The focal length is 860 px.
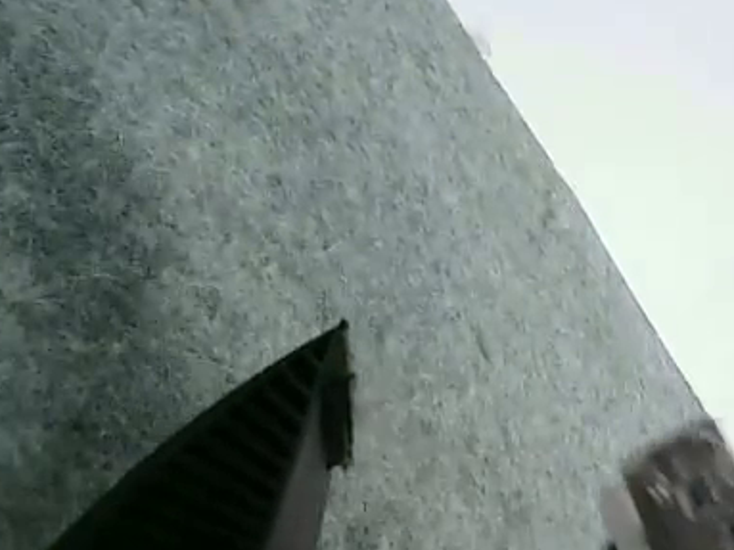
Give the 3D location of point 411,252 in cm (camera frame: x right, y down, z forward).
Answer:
(1.8, -0.9, 34.7)

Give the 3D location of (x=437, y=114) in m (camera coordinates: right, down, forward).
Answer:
(0.034, -0.076, 0.404)

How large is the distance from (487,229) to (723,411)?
0.259 meters

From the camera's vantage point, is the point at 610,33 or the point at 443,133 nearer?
the point at 443,133

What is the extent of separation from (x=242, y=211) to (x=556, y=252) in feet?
0.752

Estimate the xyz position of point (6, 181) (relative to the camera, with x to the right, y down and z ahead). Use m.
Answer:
(-0.088, -0.023, 0.215)

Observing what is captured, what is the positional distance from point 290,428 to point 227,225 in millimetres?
167

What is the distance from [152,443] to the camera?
224 mm

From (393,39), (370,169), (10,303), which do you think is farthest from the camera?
(393,39)

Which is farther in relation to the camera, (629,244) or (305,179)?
(629,244)

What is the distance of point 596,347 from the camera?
45.8 centimetres

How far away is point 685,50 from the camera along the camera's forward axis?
1.419ft

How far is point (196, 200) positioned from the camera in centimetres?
26.4

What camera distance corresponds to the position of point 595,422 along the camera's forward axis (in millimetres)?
427

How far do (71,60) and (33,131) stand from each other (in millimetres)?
29

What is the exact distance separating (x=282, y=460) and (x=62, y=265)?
135mm

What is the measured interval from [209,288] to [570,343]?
0.769 feet

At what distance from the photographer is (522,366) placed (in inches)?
15.26

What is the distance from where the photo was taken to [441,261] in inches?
14.29

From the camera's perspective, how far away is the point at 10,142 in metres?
0.220

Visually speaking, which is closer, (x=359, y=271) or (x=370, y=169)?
(x=359, y=271)

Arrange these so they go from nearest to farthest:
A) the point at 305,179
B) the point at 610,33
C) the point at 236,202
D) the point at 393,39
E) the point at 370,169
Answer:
the point at 236,202, the point at 305,179, the point at 370,169, the point at 393,39, the point at 610,33

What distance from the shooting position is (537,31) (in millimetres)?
452
